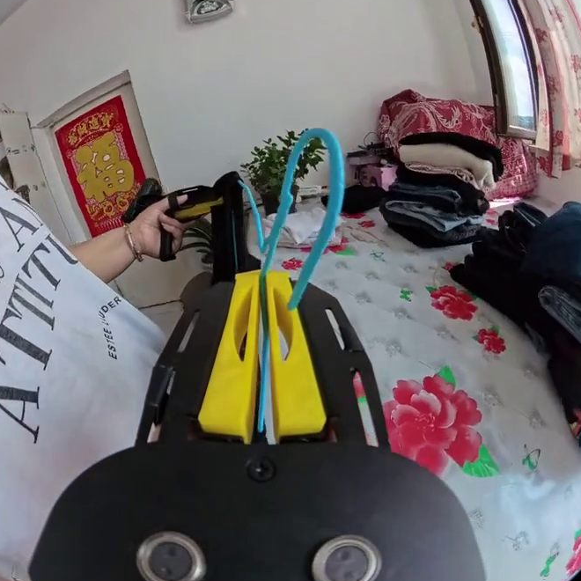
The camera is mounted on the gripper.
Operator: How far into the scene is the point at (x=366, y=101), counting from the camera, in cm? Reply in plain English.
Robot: From where the picture was taken, the point at (x=366, y=101) is about 145.8cm away.
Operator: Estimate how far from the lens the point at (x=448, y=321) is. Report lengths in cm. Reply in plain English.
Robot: Seen from the camera, the point at (x=448, y=321) lies at a depth of 62.8cm.
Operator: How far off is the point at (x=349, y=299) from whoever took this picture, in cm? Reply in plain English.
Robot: The camera sees the point at (x=349, y=299) at a depth of 76.9cm.
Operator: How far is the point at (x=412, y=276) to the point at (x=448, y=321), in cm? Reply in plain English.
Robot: As the crow flies, the point at (x=412, y=276) to the point at (x=448, y=321) is 23.5cm.
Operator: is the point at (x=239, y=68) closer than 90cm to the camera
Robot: Nope.
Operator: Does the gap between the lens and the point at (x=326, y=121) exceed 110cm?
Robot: Yep.
